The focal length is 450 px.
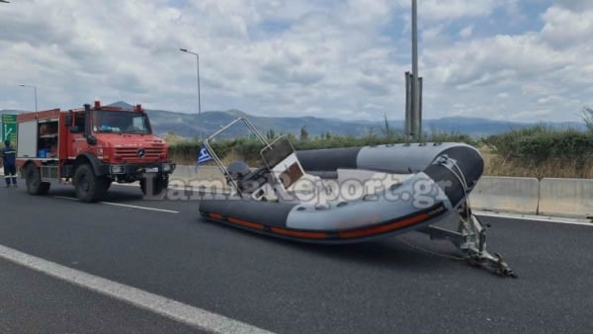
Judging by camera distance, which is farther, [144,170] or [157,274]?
[144,170]

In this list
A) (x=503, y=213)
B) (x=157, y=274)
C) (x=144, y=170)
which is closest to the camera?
(x=157, y=274)

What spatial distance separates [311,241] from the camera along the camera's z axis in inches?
215

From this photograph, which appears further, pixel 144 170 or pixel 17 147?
pixel 17 147

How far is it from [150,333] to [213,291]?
94 centimetres

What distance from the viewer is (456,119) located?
63.1ft

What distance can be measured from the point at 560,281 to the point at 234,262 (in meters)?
3.39

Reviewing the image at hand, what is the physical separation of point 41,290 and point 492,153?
925cm

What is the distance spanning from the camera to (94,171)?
10266mm

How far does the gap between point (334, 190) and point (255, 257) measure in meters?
2.03

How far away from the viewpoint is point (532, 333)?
3.28 m

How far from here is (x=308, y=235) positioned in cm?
544

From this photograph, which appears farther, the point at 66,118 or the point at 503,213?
the point at 66,118

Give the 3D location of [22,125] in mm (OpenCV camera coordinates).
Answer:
(-7911, -1183, 12977)

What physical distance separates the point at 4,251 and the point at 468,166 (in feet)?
19.1

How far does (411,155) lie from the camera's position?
6.18m

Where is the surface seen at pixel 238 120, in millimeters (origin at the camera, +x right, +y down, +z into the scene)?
(-1077, -875, 8383)

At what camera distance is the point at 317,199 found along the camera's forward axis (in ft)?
21.9

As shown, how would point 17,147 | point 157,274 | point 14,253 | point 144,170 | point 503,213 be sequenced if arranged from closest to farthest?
1. point 157,274
2. point 14,253
3. point 503,213
4. point 144,170
5. point 17,147

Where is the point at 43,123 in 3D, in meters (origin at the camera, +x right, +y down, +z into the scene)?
(-6.80, -1.18, 12.11)

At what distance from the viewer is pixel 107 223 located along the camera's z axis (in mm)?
7645

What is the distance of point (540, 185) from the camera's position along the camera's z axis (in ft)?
25.8

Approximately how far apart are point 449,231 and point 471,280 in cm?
71
